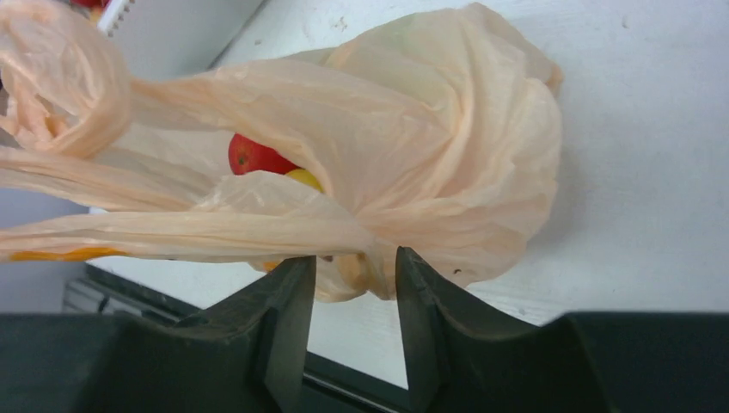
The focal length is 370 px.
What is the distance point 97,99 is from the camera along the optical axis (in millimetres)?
124

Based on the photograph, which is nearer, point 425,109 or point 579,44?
point 425,109

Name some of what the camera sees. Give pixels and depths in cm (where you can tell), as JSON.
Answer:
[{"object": "bag", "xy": [430, 129], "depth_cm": 21.3}, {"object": "red fruit", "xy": [254, 157]}]

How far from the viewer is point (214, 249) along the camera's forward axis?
12.4 cm

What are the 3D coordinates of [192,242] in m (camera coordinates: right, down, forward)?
(-0.055, 0.012, 0.122)

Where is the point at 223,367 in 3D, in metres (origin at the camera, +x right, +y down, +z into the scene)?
(-0.018, 0.021, 0.049)

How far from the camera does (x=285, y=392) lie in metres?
0.087

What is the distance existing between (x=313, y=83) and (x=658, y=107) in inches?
9.23

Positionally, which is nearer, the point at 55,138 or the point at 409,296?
the point at 409,296

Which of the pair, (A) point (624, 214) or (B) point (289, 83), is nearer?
(B) point (289, 83)

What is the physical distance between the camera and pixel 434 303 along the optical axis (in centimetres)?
8.5

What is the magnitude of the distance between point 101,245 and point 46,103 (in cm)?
5.2

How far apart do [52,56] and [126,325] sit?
5.67 inches

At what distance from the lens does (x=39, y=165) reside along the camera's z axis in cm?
12.0

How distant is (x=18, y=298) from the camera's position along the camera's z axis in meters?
0.634

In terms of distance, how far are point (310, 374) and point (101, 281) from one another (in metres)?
0.469

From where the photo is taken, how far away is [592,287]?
0.267 metres

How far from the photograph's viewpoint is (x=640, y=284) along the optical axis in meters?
0.253
